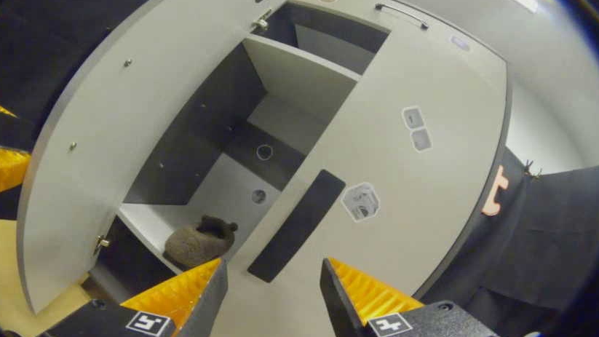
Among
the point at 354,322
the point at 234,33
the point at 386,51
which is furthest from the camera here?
the point at 234,33

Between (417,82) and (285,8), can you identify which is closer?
(417,82)

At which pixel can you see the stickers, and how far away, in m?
(360,201), 0.253 m

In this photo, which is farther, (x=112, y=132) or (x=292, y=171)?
(x=292, y=171)

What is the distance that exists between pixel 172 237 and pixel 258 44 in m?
0.42

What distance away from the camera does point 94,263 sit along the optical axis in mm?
304

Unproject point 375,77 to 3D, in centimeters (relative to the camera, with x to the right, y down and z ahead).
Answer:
(10.4, -13.6, 27.8)

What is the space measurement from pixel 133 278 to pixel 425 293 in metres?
0.57

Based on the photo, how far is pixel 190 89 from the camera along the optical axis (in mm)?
349

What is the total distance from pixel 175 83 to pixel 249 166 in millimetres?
344

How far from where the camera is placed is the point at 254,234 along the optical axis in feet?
0.83

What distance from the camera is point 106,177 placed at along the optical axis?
27.5 centimetres

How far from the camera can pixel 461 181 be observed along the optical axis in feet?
0.81

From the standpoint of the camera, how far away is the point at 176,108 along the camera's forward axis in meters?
0.35

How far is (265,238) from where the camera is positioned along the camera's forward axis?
25.1 cm

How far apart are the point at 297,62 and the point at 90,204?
1.510ft

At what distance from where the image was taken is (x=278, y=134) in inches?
24.51

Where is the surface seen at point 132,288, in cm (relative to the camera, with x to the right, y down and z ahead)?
(-35.1, 29.9, 33.9)
